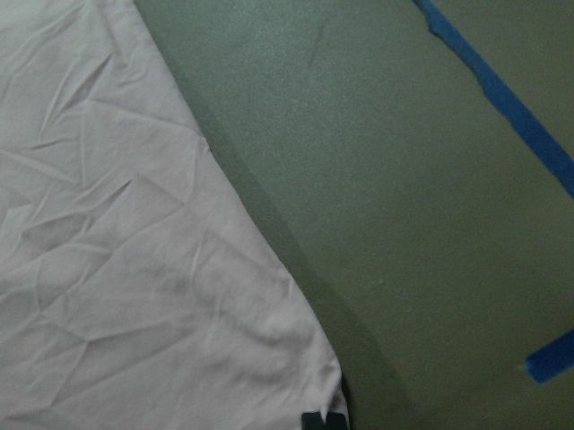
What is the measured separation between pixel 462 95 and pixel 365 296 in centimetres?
10.0

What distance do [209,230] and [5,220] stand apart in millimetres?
112

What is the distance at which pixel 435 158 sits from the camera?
181 millimetres

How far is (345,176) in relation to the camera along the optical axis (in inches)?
7.34

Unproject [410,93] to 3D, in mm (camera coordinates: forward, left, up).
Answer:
(190, -56, 55)

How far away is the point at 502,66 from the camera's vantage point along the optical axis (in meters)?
0.18

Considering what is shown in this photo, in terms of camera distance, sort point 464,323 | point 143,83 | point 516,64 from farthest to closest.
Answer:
point 143,83, point 516,64, point 464,323

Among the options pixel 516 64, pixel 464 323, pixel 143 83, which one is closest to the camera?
pixel 464 323

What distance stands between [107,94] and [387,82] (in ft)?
0.48

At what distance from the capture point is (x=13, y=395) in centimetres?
19.0

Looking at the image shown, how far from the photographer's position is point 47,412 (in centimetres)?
18.5

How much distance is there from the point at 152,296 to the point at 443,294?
126 mm

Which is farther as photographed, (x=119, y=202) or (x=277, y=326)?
(x=119, y=202)

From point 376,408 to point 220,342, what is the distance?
0.07 meters

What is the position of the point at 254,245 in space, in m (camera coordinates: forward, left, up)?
(0.185, 0.015, -0.014)

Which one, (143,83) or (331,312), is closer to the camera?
(331,312)

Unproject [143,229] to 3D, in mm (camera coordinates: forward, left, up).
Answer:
(198, 69, -8)

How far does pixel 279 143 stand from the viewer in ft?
0.64

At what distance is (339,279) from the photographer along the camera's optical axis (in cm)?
17.6

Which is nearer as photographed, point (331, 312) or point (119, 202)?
point (331, 312)

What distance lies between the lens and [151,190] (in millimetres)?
202

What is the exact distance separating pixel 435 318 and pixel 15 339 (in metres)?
0.19

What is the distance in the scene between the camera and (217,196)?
19.5cm
